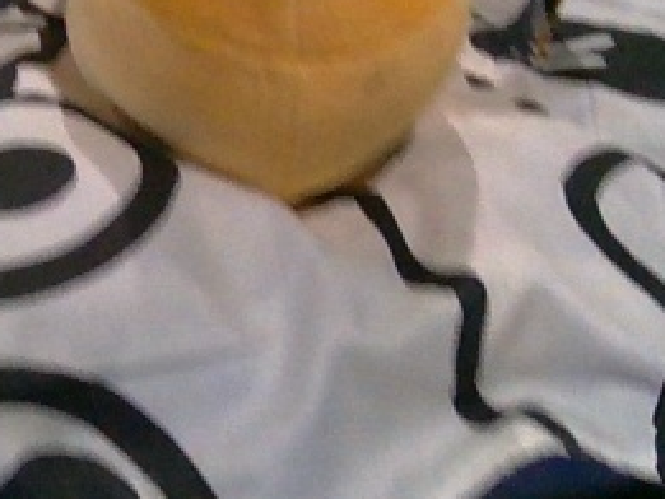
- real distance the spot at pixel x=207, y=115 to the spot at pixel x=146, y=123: 23 millimeters
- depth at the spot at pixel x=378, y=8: 222 millimeters
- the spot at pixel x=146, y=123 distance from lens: 249 millimeters
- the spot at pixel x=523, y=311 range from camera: 237 millimeters
